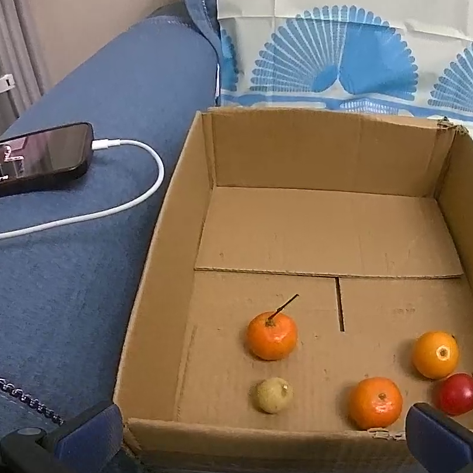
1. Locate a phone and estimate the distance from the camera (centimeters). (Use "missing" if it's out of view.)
column 4, row 168, 29 centimetres
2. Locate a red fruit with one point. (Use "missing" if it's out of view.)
column 458, row 394
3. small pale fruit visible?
Yes
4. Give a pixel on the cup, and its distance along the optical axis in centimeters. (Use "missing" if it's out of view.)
missing
